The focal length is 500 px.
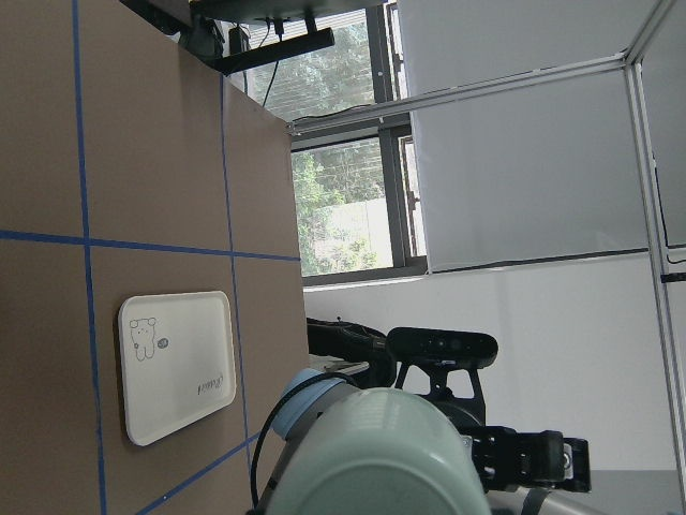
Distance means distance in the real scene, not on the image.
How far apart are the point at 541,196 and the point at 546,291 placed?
46.0cm

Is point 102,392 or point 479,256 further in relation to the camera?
point 479,256

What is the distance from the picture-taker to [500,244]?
2459 millimetres

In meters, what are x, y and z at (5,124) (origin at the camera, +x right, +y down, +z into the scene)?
(-0.399, -0.159, 0.587)

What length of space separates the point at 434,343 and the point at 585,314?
6.998 feet

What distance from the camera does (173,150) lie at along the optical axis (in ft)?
2.957

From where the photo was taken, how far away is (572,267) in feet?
7.495

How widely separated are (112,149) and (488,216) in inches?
80.18

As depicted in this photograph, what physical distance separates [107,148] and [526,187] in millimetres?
2105

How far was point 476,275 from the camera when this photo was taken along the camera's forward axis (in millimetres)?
2408

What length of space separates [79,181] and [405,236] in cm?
215.3

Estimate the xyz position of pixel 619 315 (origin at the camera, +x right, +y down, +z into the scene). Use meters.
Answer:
(1.230, 0.251, 2.216)

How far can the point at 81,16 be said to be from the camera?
0.720 m

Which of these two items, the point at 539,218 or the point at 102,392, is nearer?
the point at 102,392

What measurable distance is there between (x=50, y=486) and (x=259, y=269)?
662mm

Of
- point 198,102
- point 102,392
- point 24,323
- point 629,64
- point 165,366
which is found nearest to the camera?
point 24,323

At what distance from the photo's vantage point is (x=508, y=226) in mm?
2449

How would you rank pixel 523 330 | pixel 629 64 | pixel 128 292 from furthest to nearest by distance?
pixel 523 330
pixel 629 64
pixel 128 292

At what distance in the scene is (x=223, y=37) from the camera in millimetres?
1290

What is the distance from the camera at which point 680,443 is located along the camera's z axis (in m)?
1.113

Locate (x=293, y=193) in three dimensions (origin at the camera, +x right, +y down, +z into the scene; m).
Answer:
(-0.145, -0.191, 1.442)

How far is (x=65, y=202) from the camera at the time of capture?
0.661m

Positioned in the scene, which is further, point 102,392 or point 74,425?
point 102,392
